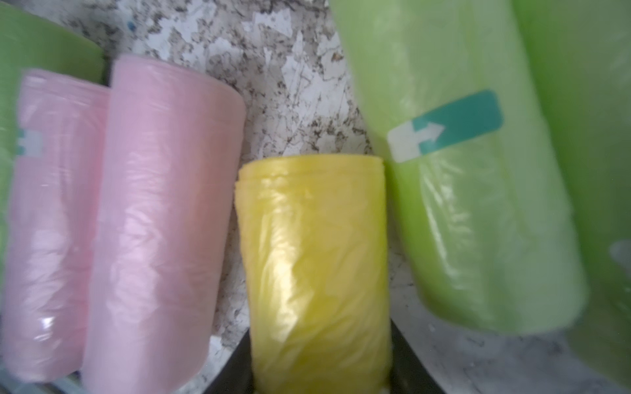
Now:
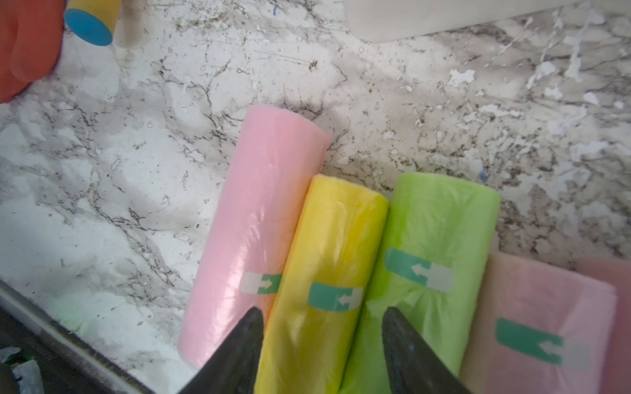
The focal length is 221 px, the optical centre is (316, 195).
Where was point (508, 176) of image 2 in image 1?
[152, 23]
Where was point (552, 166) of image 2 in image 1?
[186, 6]
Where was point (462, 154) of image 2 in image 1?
[116, 5]
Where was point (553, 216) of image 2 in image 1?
[186, 59]
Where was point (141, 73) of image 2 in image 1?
out of view
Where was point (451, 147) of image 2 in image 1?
[107, 0]
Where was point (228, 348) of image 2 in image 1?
on the gripper
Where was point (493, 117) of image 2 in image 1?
out of view
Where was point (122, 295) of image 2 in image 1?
out of view
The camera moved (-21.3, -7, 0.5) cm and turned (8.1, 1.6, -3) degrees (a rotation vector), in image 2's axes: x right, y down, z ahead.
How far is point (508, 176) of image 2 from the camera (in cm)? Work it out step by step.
Same point in image 1: (152, 23)
Lens distortion: small, but non-square pixels can throw off triangulation
Depth by eye ≈ 13.5 cm
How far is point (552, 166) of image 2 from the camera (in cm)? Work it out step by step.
Same point in image 1: (186, 6)
Lens distortion: small, but non-square pixels can throw off triangulation
Depth by eye ≈ 13.1 cm
